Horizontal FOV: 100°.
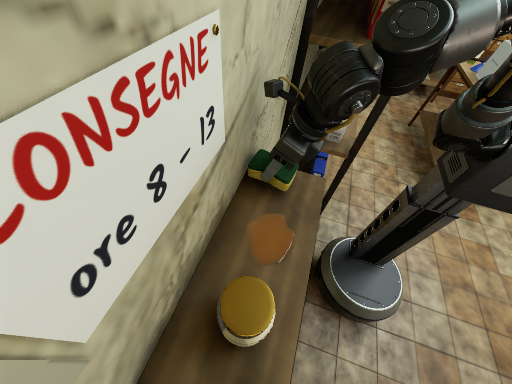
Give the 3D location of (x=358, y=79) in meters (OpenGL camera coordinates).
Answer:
(0.118, 0.129, -0.247)

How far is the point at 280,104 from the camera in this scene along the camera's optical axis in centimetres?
68.4

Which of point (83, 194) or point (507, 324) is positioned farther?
point (507, 324)

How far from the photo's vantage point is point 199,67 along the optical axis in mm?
184

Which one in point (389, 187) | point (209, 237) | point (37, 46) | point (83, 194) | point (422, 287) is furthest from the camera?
point (389, 187)

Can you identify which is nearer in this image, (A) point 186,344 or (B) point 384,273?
(A) point 186,344

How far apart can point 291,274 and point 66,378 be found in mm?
279

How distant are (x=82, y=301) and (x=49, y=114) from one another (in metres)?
0.116

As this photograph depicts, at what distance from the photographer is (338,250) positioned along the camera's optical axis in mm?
1508

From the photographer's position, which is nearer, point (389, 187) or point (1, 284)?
point (1, 284)

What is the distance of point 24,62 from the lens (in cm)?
7.9

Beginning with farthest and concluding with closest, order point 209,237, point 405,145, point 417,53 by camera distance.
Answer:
point 405,145 → point 209,237 → point 417,53

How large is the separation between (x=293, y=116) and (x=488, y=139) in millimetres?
560

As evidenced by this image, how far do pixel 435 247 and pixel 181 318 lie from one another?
2307 mm

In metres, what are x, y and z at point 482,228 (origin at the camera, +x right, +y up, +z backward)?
(2.142, -0.345, -2.034)

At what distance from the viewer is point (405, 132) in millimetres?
2918

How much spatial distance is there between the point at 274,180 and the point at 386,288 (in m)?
1.379

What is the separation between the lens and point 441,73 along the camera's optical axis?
3.681m

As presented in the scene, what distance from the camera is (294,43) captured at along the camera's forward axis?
23.38 inches

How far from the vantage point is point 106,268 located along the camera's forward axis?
0.490 feet

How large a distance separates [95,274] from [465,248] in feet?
8.695

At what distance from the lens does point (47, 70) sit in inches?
3.39

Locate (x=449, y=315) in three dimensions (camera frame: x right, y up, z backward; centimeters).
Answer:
(138.7, -88.5, -154.1)
